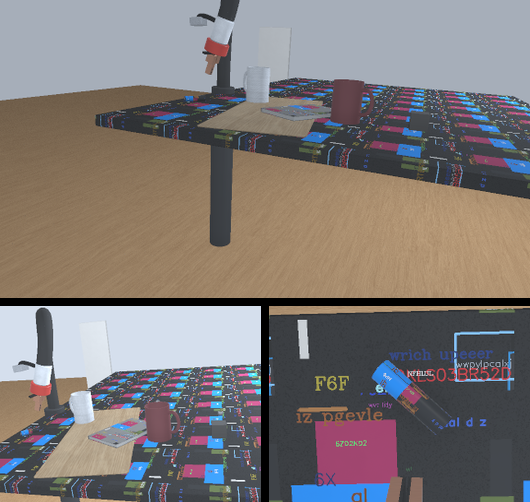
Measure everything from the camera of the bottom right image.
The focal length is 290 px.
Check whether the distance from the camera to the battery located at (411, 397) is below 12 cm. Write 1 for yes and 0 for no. 0
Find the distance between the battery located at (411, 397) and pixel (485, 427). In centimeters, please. 6.5
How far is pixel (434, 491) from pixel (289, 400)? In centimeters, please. 13.7
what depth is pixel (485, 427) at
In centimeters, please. 22.3
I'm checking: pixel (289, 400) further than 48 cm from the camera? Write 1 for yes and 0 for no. 0
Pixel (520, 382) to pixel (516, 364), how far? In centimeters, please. 1.4
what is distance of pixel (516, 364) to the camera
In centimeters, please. 22.0
